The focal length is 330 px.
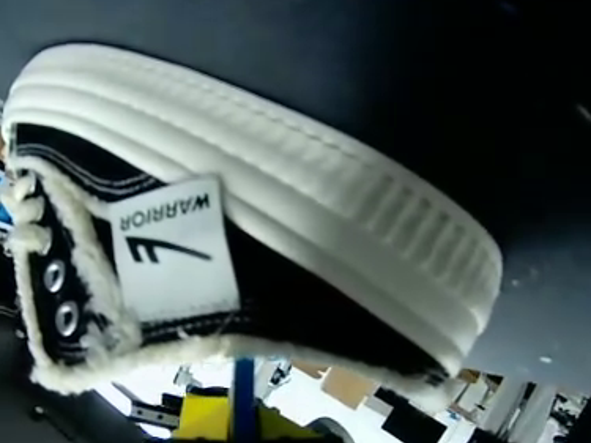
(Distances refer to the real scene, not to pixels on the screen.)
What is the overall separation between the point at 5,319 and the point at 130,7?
15.434 ft

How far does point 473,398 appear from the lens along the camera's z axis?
259.8cm

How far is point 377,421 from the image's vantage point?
9.006 ft

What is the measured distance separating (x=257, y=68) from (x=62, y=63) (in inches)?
3.33

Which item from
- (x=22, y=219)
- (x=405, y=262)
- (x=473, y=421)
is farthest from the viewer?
(x=473, y=421)

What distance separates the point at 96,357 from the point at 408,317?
8.5 cm

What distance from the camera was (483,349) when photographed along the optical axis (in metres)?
0.174

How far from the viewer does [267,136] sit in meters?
0.085

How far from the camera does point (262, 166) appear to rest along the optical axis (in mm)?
83

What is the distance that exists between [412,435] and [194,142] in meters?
3.270

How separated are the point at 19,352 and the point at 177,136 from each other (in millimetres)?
4859

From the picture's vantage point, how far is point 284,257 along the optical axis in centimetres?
8.1

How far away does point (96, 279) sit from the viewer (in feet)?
0.280

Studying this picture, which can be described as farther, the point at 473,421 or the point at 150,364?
the point at 473,421

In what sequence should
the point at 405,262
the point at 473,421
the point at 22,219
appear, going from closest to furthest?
1. the point at 405,262
2. the point at 22,219
3. the point at 473,421

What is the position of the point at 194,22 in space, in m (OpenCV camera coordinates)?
(-0.021, -0.049, 0.067)

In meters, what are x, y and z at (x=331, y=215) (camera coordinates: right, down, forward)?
(0.009, -0.002, 0.079)

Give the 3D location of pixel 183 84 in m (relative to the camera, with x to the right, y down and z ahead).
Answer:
(-0.032, -0.043, 0.090)

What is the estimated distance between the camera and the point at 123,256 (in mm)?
83

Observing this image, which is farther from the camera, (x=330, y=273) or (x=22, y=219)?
(x=22, y=219)

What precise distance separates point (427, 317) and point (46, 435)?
4.385 metres

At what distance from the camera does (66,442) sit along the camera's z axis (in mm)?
2566
